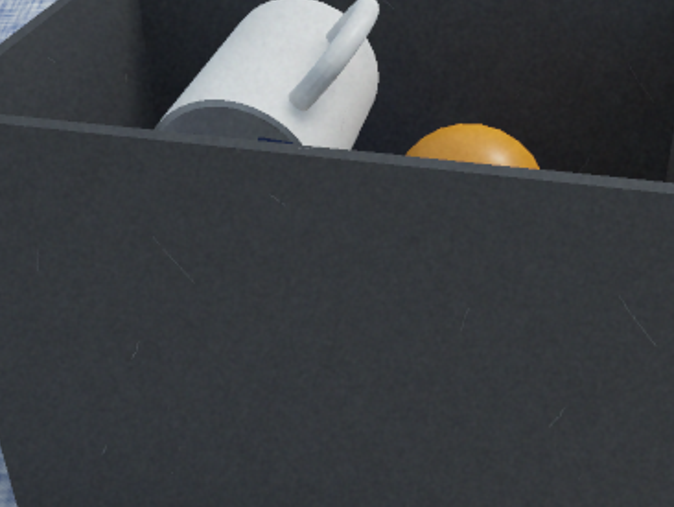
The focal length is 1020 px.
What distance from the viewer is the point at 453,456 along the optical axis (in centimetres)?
41.2

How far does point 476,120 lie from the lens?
541mm

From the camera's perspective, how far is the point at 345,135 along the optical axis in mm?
434

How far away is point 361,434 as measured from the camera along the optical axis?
0.42m

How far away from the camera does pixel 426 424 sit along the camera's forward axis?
0.41 metres

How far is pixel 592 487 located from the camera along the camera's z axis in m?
0.40

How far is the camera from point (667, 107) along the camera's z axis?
511mm

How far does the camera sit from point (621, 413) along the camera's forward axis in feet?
1.24
